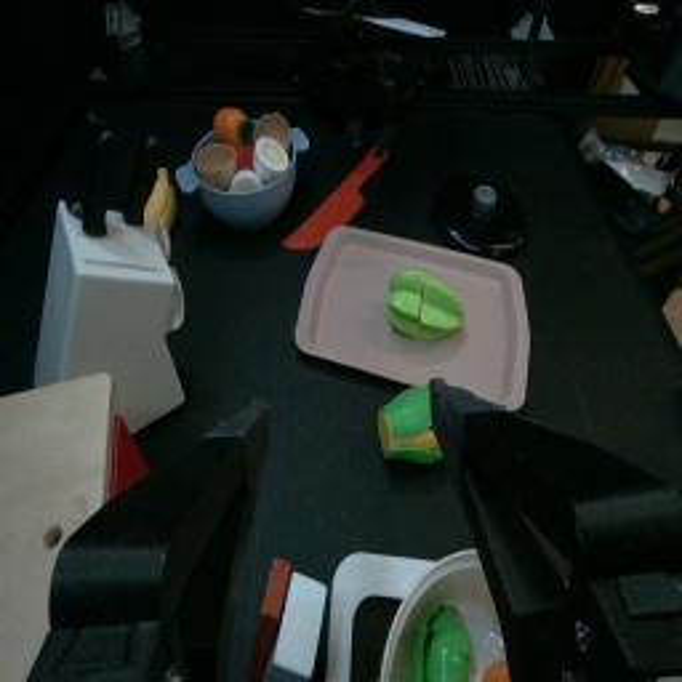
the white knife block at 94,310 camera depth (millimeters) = 304
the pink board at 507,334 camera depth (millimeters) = 457
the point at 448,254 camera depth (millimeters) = 504
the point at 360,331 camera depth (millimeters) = 453
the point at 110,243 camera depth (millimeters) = 317
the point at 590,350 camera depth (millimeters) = 454
